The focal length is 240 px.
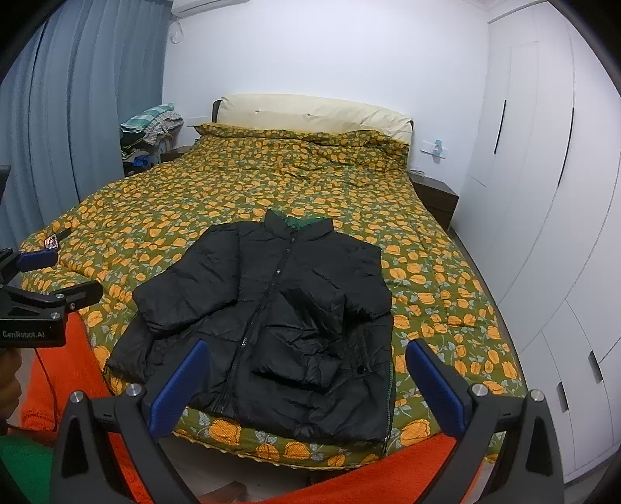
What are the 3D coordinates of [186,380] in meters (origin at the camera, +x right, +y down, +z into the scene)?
(-0.053, 0.050, 0.087)

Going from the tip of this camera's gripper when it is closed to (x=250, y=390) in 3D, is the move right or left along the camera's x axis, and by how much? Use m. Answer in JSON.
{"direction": "left", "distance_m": 0.081}

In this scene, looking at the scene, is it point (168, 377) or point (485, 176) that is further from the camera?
point (485, 176)

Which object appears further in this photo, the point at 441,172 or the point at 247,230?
the point at 441,172

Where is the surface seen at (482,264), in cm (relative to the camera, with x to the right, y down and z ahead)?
(130.5, -2.0, 141.4)

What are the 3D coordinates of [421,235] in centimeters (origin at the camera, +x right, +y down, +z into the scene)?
(43.7, -11.9, 82.7)

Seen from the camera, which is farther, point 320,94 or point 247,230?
point 320,94

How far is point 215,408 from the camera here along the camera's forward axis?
28.5 cm

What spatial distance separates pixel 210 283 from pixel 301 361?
0.249 metres

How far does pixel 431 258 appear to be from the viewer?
0.706 m

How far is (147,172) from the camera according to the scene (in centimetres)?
120.3

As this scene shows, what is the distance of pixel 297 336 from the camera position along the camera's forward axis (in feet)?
1.247

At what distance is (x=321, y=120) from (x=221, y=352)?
1786 millimetres

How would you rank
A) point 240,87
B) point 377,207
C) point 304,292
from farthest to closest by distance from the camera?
point 240,87, point 377,207, point 304,292

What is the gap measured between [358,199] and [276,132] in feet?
3.131

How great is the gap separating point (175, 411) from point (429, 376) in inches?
4.31

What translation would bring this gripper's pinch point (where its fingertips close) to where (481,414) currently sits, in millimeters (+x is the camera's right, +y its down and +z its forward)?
(60, 15, -75)

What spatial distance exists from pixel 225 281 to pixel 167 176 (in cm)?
111.6

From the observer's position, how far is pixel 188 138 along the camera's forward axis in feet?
6.649

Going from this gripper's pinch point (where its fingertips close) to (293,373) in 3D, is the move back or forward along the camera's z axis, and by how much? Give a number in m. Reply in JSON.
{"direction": "forward", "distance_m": 0.191}

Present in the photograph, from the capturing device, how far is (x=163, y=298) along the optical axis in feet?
1.322

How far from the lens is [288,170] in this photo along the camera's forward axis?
54.08 inches

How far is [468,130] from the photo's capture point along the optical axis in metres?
1.485

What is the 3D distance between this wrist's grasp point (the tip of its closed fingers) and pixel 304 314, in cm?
27.4

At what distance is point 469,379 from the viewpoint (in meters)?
0.369

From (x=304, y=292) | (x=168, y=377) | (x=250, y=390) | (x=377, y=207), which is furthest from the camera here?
(x=377, y=207)

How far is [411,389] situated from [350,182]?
1.177 metres
